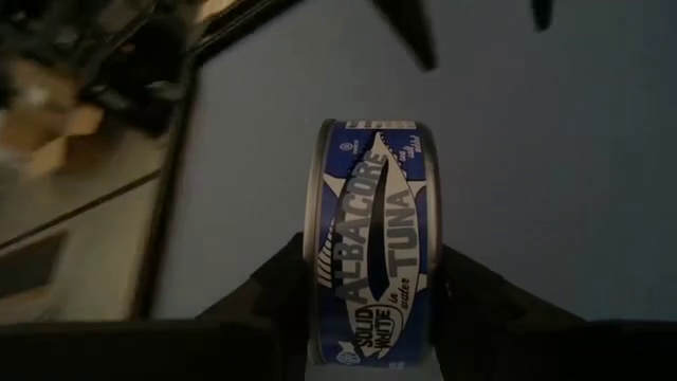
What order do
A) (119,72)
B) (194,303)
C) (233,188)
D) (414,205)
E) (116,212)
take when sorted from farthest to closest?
(116,212)
(119,72)
(233,188)
(194,303)
(414,205)

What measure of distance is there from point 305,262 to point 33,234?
3.96 m

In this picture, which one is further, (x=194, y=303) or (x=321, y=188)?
(x=194, y=303)

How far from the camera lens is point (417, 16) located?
0.14 metres

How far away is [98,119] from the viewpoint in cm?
261.4

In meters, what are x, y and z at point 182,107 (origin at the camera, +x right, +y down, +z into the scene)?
(-0.228, -0.124, 0.490)

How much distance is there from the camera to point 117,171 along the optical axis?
8.402ft

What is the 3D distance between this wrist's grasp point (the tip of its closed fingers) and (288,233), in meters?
0.21

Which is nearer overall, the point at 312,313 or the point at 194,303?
the point at 312,313

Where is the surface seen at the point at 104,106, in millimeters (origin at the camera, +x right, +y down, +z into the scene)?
(-1530, -563, 2193)

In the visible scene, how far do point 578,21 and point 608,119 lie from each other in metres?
0.09

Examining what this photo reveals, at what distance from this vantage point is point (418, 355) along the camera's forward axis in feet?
0.29

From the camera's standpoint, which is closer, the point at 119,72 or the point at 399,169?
the point at 399,169

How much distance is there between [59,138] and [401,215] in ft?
11.48

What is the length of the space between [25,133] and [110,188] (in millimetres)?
990

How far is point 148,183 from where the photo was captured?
2249mm

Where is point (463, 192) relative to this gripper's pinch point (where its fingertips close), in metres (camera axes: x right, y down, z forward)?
(0.076, -0.020, 0.131)

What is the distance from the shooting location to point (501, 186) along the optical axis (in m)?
0.23

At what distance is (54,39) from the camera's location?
2892 mm

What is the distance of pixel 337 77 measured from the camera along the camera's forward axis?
0.36 metres

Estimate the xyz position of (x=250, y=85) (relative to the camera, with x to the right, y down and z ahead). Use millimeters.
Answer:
(-117, -140, 441)

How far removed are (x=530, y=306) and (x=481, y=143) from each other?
20.3 centimetres

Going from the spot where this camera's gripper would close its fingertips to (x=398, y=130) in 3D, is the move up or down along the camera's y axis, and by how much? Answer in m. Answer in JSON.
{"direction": "up", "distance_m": 0.036}

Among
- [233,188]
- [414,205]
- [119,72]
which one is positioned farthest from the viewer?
[119,72]

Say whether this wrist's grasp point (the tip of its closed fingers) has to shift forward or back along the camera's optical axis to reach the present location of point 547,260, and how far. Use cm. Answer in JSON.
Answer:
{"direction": "forward", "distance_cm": 8.9}

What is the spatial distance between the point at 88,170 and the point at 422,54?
3.48 meters

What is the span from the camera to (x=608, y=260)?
0.18m
